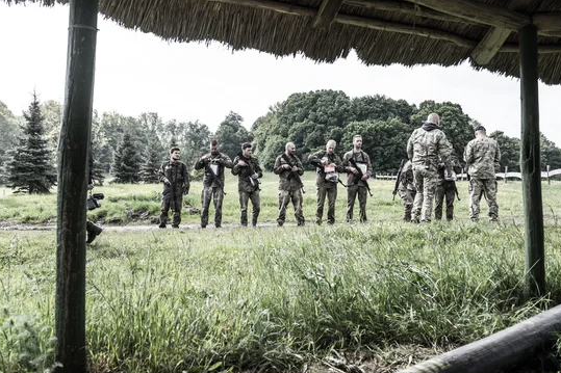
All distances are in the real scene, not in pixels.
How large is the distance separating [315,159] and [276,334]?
9.18 meters

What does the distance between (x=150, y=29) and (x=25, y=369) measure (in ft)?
9.01

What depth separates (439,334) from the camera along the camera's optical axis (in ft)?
8.86

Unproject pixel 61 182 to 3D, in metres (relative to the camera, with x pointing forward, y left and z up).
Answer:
(1.86, 1.03, 0.02)

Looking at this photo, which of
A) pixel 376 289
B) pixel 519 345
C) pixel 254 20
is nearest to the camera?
pixel 519 345

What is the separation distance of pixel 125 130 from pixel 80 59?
42.1 m

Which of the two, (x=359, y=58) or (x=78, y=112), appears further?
(x=359, y=58)

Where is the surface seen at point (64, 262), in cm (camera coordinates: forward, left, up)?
(186, 102, -36)

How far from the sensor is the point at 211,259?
5.59m

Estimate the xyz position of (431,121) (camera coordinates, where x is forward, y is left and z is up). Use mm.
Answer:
(9357, -3538, 1535)

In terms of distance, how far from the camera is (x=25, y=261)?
22.9 feet

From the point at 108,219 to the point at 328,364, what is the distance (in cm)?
1512

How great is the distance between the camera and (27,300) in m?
2.84

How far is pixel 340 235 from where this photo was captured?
20.7 feet

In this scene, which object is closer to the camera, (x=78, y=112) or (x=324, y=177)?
(x=78, y=112)

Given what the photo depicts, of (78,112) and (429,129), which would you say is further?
(429,129)

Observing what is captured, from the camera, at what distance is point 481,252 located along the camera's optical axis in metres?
3.97

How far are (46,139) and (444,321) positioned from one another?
109 ft

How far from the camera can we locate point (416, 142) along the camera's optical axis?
9.30m

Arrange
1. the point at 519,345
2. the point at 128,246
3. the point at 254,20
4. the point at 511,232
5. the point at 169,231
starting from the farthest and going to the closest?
the point at 169,231 > the point at 128,246 > the point at 511,232 > the point at 254,20 > the point at 519,345

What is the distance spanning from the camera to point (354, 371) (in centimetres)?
237

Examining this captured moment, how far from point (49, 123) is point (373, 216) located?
7056cm

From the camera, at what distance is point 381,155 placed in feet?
198
